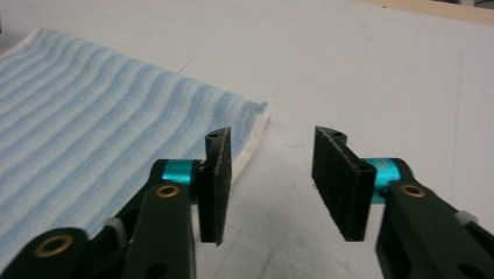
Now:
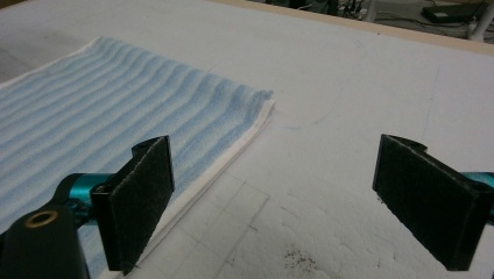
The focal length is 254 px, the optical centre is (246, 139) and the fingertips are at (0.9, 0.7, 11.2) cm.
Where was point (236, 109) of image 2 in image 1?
[221, 127]
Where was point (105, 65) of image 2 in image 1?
[49, 69]
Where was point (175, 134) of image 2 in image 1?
[144, 168]
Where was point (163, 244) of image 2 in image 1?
out of view
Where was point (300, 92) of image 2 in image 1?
[298, 96]
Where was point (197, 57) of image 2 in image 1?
[167, 49]
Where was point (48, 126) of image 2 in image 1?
out of view
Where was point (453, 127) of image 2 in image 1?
[489, 131]
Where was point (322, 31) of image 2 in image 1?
[317, 8]
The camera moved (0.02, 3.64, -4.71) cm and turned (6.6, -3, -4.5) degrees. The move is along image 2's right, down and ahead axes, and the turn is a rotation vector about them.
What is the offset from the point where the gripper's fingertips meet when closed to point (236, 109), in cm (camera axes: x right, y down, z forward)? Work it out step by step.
In image 1: (221, 127)
Lens distortion: small
Without the rotation = (221, 127) rotated by (-6.6, 3, 4.5) degrees = (234, 155)
Parallax in y = 155 - 109 = 46 px
Pixels from centre = 155 - 139 = 16 px
Depth = (focal length * move down - pixels from centre * move ahead) / parallax = (254 * 3.64 - 16 * (-4.71)) / 46 = (924.56 - (-75.36)) / 46 = 999.92 / 46 = 21.7 cm
Right of the camera = (x - centre x) * depth / focal length = (236 - 246) * 21.7 / 254 = -0.9 cm
Down from the camera = (y - centre y) * depth / focal length = (109 - 139) * 21.7 / 254 = -2.6 cm
From the fingertips = (right, down, depth) - fingertips = (-0.9, -2.6, 21.7) - (0.9, 0.7, 11.2) = (-1.8, -3.3, 10.5) cm
Between the fingers? no
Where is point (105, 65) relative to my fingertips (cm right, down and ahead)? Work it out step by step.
In image 1: (49, 69)
Lens distortion: small
Without the rotation = (49, 69) rotated by (-6.6, 3, 4.5) degrees = (79, 88)
Parallax in x = 79 - 105 = -26 px
Pixels from centre = 79 - 246 = -167 px
Depth = (focal length * move right - pixels from centre * move ahead) / parallax = (254 * 0.02 - (-167) * (-4.71)) / (-26) = (5.08 - 786.57) / (-26) = -781.49 / (-26) = 30.1 cm
Right of the camera: about -16.9 cm
Down from the camera: about -8.8 cm
From the fingertips = (right, down, depth) - fingertips = (-16.9, -8.8, 30.1) - (0.9, 0.7, 11.2) = (-17.8, -9.5, 18.9) cm
Between the fingers? no
